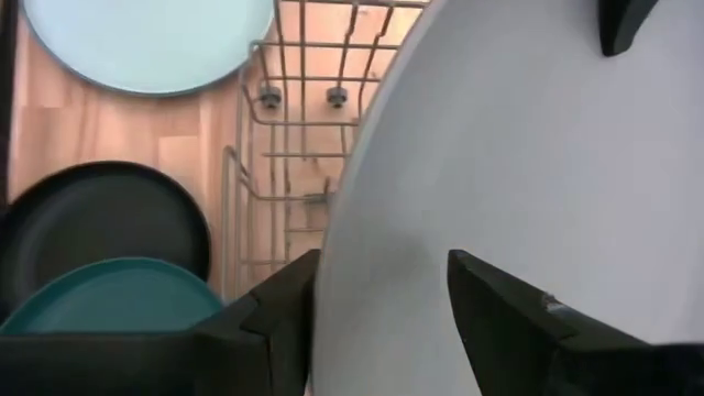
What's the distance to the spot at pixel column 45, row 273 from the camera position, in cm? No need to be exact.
34 centimeters
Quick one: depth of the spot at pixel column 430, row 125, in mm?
107 millimeters
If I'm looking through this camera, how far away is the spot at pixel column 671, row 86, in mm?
155 millimeters
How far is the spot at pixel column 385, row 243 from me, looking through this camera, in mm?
106 millimeters
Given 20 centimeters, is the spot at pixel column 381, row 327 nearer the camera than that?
Yes
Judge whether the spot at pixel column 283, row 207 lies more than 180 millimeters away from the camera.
Yes
